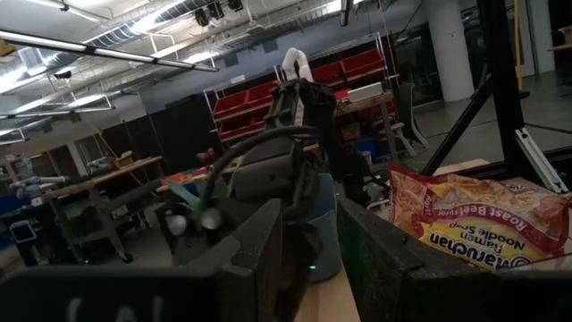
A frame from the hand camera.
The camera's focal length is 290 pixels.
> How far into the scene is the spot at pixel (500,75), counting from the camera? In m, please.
0.61
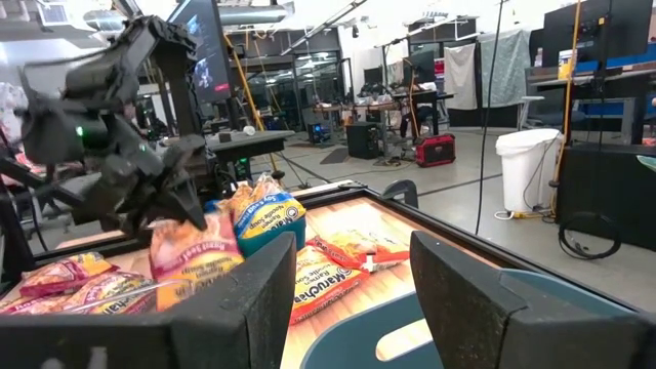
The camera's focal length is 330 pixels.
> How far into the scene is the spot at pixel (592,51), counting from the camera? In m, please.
2.20
